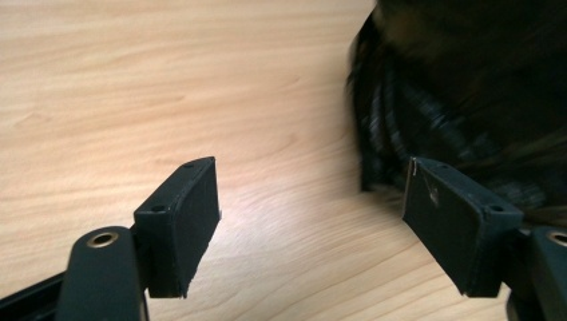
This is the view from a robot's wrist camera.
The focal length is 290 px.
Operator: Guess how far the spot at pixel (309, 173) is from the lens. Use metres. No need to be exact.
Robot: about 0.20m
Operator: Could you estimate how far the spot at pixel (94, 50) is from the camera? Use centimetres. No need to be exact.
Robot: about 25cm
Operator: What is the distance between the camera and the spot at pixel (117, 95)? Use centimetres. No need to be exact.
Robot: about 22cm
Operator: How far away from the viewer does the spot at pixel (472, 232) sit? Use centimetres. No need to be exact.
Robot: about 7cm
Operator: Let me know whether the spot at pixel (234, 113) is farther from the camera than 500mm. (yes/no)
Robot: no
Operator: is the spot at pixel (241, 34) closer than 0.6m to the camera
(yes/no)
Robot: yes
